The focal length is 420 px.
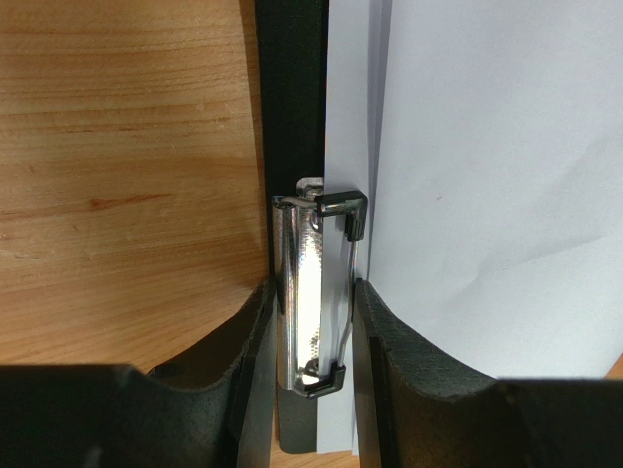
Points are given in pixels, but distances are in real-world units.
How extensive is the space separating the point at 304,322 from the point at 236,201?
5.6 cm

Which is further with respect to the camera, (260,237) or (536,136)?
(536,136)

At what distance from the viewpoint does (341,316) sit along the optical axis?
0.17 metres

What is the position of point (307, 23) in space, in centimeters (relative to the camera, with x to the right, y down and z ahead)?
(-0.1, -5.2, 10.5)

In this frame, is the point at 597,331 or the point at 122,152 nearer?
the point at 122,152

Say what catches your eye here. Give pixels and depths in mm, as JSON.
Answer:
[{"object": "silver clip", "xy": [300, 244], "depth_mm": 139}, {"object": "black board", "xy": [289, 97], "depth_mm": 115}, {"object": "sheets", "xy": [504, 175], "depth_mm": 167}]

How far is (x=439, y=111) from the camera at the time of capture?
0.14 meters

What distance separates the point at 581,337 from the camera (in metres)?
0.29

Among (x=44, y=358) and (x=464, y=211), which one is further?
(x=464, y=211)

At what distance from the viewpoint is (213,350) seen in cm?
8.5

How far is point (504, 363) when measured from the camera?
261mm

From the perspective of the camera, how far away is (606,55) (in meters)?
0.15

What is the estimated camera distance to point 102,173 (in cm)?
11.0

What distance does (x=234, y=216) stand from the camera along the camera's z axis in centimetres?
13.2

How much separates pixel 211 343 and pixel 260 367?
14 mm

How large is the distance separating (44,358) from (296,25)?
0.408 feet

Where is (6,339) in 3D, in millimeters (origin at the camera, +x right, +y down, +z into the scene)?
(-90, 31, 124)

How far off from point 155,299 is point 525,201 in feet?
0.51
